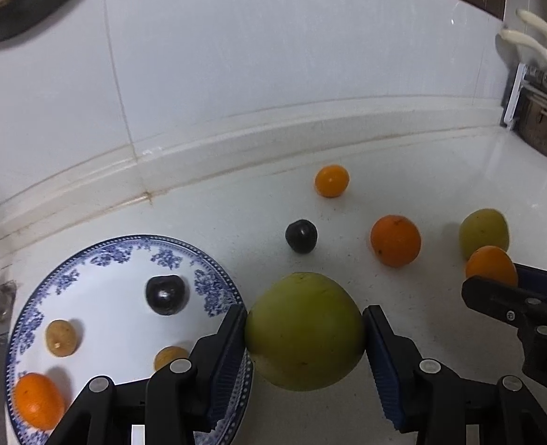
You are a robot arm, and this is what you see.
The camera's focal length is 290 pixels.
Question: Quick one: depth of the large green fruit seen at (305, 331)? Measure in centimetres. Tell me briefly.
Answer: 9.1 cm or so.

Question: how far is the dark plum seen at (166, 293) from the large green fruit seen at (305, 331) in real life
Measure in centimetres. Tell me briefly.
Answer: Around 12.5 cm, point to point.

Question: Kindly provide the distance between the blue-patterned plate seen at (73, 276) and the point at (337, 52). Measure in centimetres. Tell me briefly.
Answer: About 37.1 cm.

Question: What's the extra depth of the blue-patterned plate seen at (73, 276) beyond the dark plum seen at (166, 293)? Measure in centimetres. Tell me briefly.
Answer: The blue-patterned plate seen at (73, 276) is farther by 3.1 cm.

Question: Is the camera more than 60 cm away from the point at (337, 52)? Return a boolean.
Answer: false

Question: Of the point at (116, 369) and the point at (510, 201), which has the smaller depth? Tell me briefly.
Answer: The point at (116, 369) is nearer.

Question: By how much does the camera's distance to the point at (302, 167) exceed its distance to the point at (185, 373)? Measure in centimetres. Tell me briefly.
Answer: Around 26.6 cm, I think.

